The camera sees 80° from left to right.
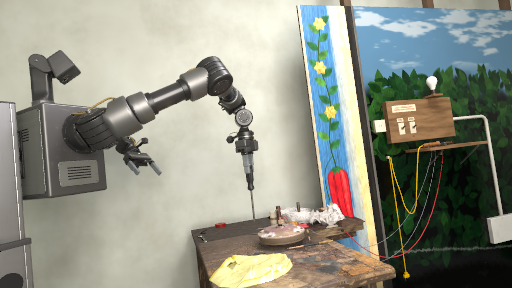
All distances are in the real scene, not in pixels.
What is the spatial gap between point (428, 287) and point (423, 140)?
2.879 ft

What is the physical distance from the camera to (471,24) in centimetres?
209.9

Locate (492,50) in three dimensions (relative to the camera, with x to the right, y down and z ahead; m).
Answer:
(1.637, -0.647, 2.129)

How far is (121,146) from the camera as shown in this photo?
142.4 cm

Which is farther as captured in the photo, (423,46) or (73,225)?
(423,46)

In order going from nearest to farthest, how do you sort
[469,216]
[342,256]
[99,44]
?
[342,256], [99,44], [469,216]

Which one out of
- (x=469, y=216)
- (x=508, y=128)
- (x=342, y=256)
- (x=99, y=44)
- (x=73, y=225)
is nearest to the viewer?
(x=342, y=256)

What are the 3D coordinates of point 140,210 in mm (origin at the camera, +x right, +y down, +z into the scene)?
(-650, 374, 1732)

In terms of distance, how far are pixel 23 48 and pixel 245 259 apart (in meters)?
1.644

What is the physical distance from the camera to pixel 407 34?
1.947 m

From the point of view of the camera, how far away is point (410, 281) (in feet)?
5.896

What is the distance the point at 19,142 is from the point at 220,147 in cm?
109.2

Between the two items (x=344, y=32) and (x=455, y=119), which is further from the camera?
(x=455, y=119)

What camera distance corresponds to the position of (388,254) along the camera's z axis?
5.820 ft

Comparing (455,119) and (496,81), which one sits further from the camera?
(496,81)

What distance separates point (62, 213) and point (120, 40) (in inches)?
39.73

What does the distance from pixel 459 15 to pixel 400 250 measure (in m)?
1.606

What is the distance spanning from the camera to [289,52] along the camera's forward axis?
206.1 cm

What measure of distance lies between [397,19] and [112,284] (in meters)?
2.288

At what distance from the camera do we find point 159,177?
5.821 feet

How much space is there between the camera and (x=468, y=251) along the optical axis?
1.926 metres

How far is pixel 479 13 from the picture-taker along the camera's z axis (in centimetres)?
212.7

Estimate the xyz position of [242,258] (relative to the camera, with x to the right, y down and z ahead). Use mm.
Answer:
(-43, 361, 970)
